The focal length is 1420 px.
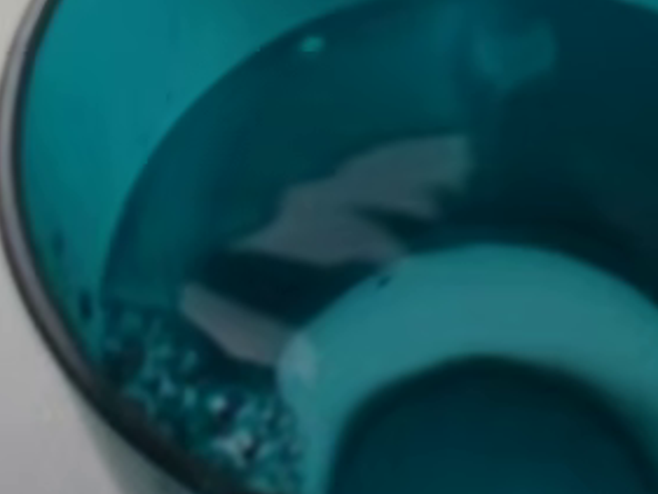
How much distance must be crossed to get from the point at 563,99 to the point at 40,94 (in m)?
0.06

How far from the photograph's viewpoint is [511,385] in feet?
0.56

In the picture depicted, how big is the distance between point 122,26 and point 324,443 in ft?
0.23

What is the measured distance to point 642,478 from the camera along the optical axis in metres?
0.16

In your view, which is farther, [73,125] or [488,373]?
[488,373]

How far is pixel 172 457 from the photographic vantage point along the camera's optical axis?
3.32 inches

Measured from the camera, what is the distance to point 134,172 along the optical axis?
0.397ft

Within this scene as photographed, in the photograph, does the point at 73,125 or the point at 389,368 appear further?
the point at 389,368

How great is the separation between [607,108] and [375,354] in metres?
0.04

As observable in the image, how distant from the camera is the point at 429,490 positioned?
167 millimetres

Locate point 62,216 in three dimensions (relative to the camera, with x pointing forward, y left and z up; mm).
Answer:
(106, 19, 2)

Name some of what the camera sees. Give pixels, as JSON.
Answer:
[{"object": "cup", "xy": [509, 211]}]

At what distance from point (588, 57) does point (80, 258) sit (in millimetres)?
56

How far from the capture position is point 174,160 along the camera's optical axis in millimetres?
127

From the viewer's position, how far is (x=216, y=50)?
0.410 ft

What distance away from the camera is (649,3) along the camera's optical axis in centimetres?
13.0

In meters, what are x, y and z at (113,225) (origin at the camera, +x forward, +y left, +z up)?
(0.118, 0.017, 0.002)
